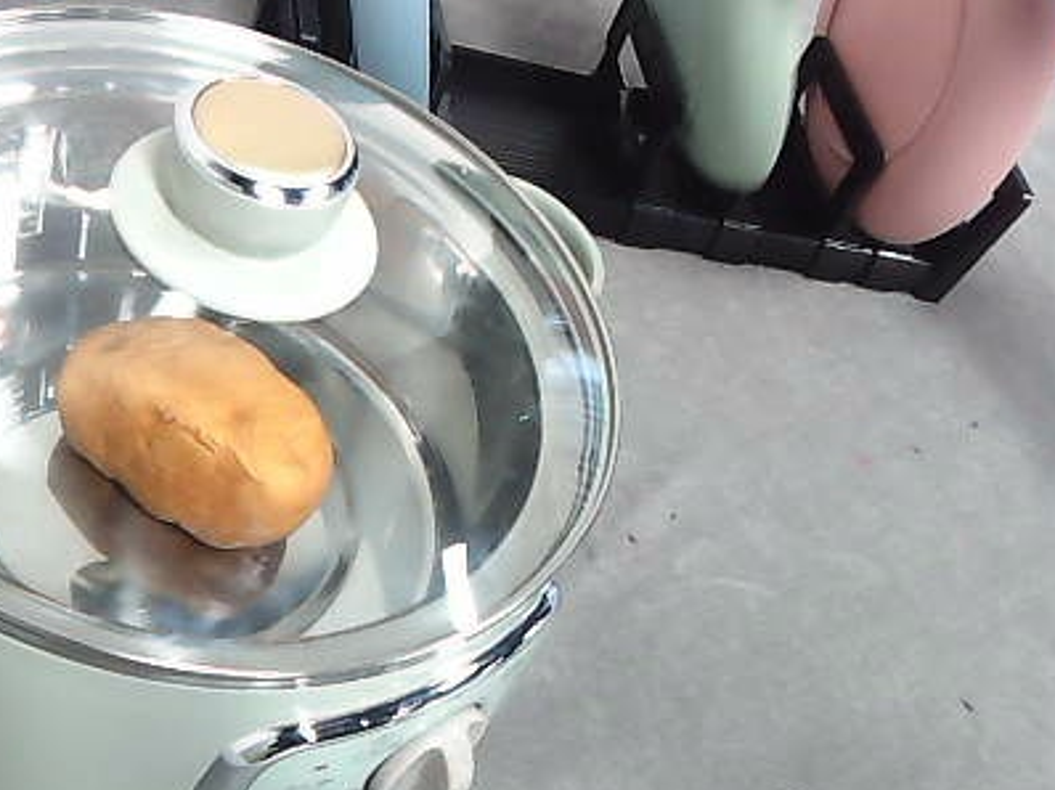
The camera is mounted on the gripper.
Would a person facing the camera see the knob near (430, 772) to the right of the potato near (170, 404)? no
Suppose the potato is to be moved into the knob's column of the photo. Is the needed shift toward the left? no
If you read the image row by row starting at the bottom edge, which of the potato or the knob comes up first? the knob
